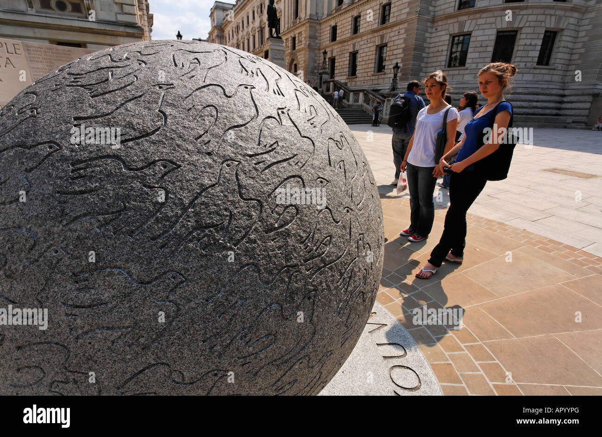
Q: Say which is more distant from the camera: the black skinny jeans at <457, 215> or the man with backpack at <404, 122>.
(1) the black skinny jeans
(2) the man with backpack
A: 2
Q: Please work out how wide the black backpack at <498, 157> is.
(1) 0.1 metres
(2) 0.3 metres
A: 2
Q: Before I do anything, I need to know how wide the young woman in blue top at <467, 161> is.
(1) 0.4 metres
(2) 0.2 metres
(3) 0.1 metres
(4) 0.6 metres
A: 1
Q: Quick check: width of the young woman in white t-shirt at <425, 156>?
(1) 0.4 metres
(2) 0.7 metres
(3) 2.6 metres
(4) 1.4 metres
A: 1
